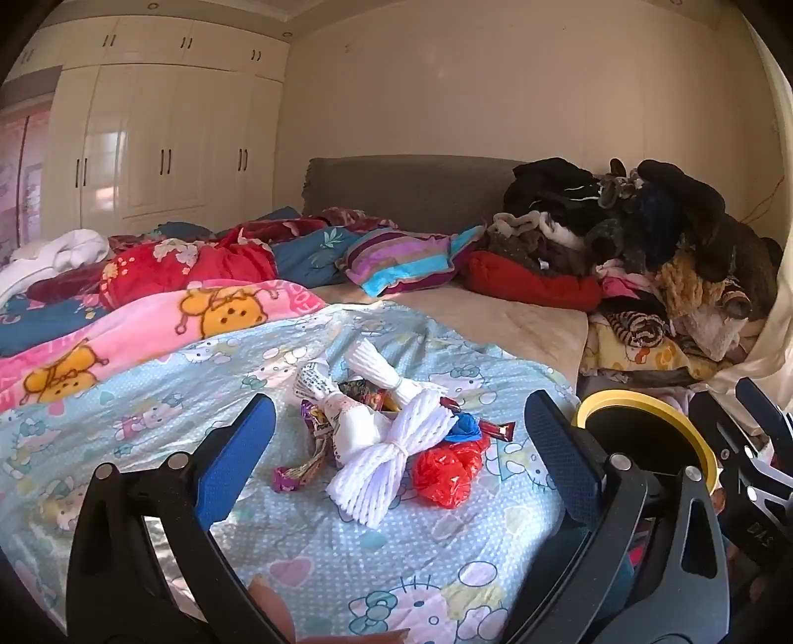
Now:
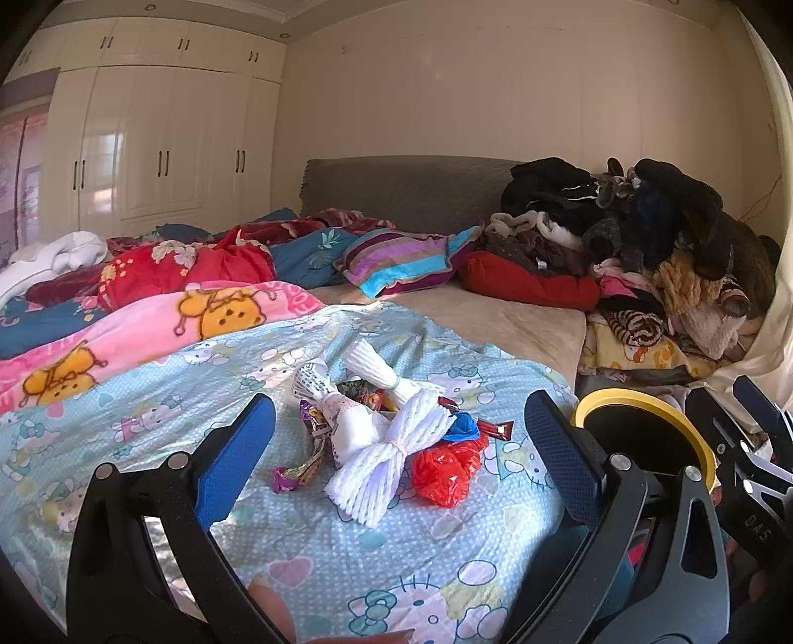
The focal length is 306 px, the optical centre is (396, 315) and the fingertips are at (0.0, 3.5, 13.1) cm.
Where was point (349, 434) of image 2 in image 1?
[351, 434]
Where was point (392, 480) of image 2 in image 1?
[394, 481]
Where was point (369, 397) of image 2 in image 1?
[371, 397]
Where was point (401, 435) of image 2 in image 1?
[403, 435]
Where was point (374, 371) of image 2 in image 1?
[376, 371]
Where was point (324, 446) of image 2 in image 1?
[326, 446]
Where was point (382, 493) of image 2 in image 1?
[384, 494]
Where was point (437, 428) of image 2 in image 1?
[439, 428]
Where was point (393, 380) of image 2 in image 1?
[395, 380]
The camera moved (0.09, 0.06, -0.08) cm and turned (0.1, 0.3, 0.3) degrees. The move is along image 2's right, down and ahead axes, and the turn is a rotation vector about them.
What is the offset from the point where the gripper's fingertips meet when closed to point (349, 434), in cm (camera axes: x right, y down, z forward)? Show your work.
Same point in image 1: (351, 434)
Lens distortion: small
Without the rotation = (351, 434) rotated by (-0.1, -0.3, -0.3) degrees = (350, 435)
Parallax in x = 350 - 349 = 1 px, too small to triangulate
Depth by eye: about 28.0 cm
Right of the camera: about -4.5 cm
Down from the camera: about 11.6 cm
From the fingertips = (right, down, depth) - fingertips = (-4.5, 11.6, 28.0) - (0.0, 3.5, 13.1) = (-4.5, 8.1, 14.9) cm
Between the fingers? no
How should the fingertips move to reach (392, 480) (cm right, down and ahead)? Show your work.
Same point in image 1: (394, 481)
Lens distortion: too large to triangulate
Depth by eye: about 25.2 cm
Right of the camera: about -0.3 cm
Down from the camera: about 15.2 cm
From the fingertips = (right, down, depth) - fingertips = (-0.3, 15.2, 25.2) - (0.0, 3.5, 13.1) = (-0.3, 11.7, 12.1) cm
Between the fingers? no
